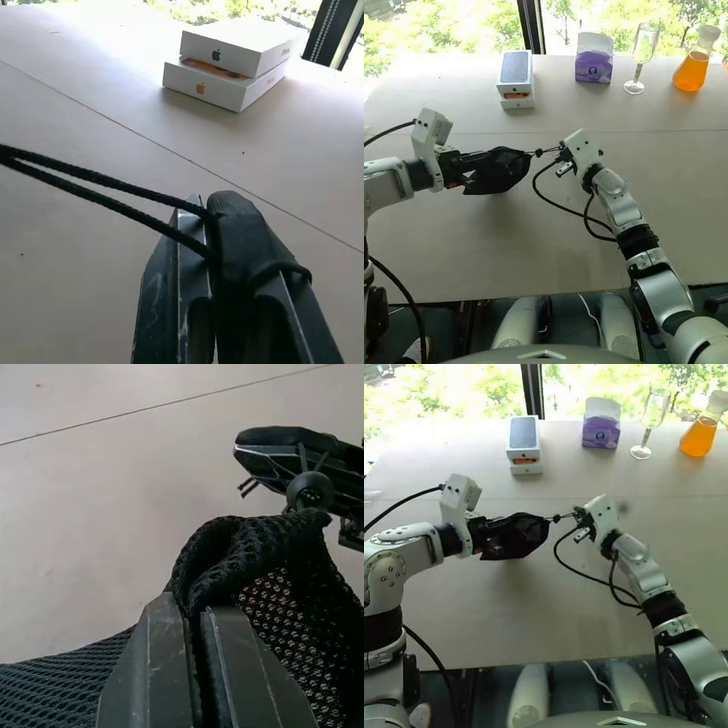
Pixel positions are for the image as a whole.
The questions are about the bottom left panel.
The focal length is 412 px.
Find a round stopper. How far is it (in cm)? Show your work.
Location: (309, 488)
Edge pixels: (286, 489), (333, 492)
Span in pixels = √((333 − 286)² + (492 − 489)²) = 47 px
Actual span ≈ 2.0 cm
Depth = focal length × actual span / span in pixels = 412 × 2.0 / 47 = 17.5 cm
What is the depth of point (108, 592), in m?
0.212
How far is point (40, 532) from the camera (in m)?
0.219
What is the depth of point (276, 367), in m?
0.381
